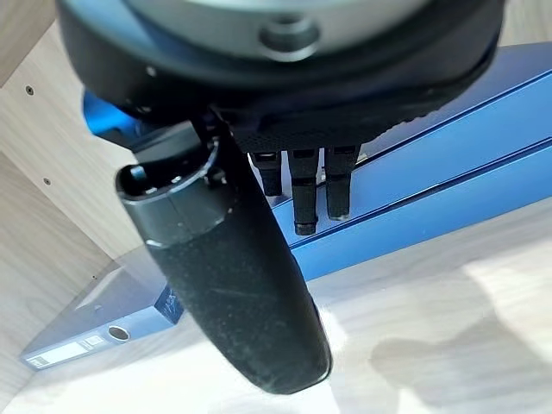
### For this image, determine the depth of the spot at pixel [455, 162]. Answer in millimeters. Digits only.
170

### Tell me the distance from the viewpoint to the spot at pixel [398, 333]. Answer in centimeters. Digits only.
15.3

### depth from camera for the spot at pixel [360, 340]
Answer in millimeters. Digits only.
162

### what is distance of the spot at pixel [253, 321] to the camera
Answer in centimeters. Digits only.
7.0

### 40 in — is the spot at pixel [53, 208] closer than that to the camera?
Yes

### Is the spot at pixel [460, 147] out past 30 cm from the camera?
No

